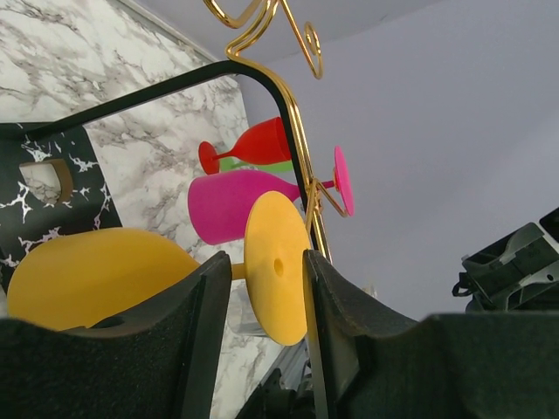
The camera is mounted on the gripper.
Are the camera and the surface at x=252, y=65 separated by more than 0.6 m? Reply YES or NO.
NO
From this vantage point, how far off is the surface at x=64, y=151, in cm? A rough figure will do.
37
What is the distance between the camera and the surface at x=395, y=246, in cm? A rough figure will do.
88
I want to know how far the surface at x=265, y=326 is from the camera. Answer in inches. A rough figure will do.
6
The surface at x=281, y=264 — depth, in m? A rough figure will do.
0.18
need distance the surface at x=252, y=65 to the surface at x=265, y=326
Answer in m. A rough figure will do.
0.19
